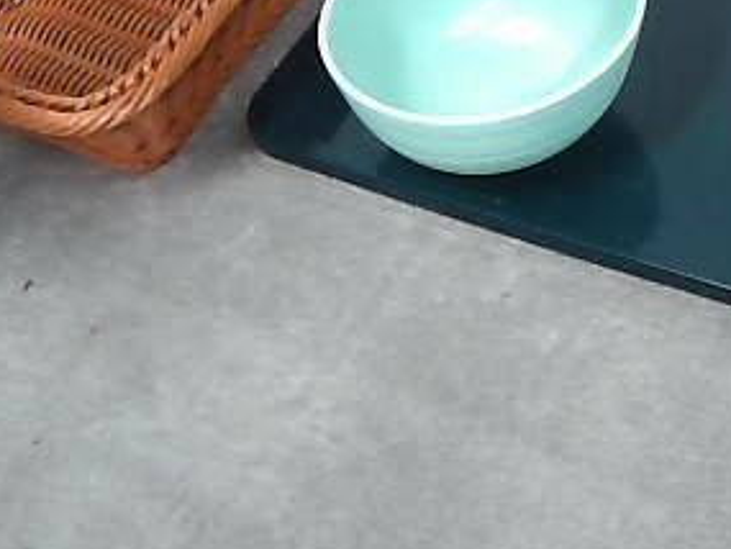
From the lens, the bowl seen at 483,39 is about 47.3 centimeters away.
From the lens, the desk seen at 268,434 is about 40.1 centimeters away.
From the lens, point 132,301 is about 45.2 centimeters away.
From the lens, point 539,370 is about 39.4 centimeters away.
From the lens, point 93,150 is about 47.4 centimeters away.
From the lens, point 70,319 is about 45.3 centimeters away.
